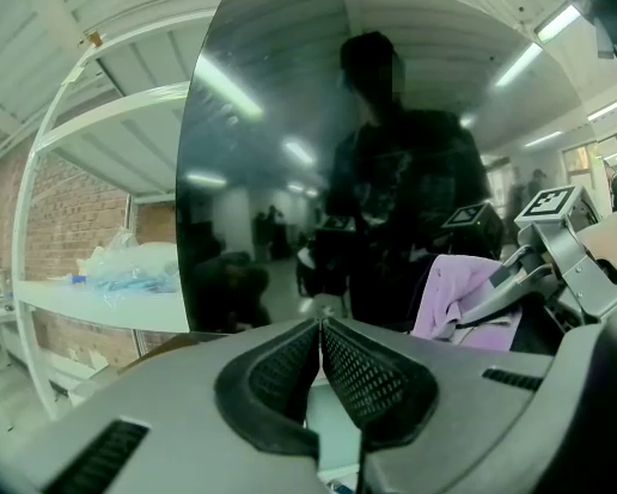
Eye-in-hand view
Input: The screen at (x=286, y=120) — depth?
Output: approx. 7.3 inches
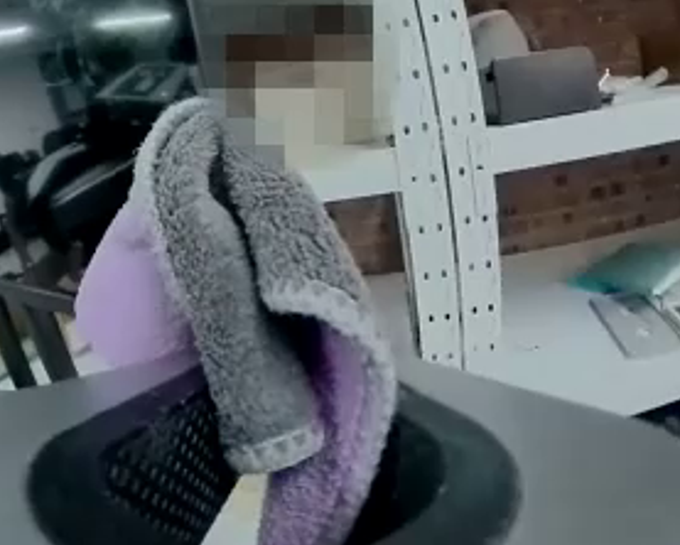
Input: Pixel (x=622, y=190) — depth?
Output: approx. 42.2 inches
